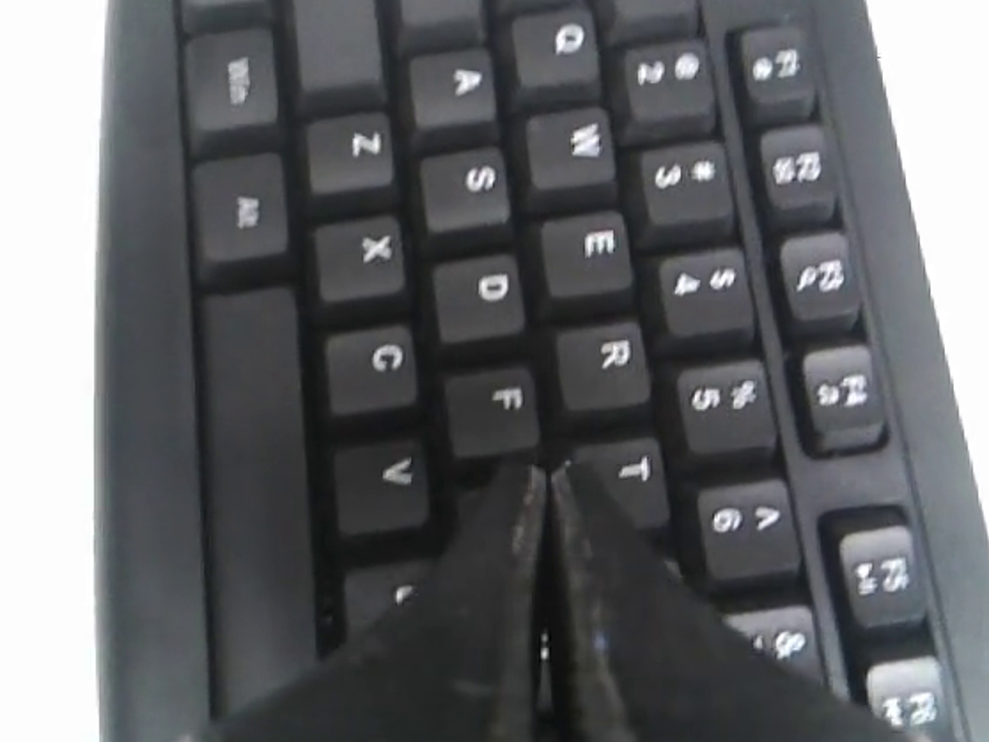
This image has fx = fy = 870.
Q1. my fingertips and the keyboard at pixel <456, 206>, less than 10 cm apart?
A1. Yes

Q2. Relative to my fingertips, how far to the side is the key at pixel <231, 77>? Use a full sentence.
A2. I need to move sideways to line up with the key at pixel <231, 77>, and the move is 5.5 cm to the left.

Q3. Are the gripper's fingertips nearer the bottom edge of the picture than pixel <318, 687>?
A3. No.

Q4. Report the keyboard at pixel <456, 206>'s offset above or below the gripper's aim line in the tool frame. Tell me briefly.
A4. Shift 4.1 cm up.

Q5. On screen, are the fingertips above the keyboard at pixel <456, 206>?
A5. No.

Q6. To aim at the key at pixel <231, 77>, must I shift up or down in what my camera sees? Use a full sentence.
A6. To line up on the key at pixel <231, 77>, the camera view shows the gripper should go up.

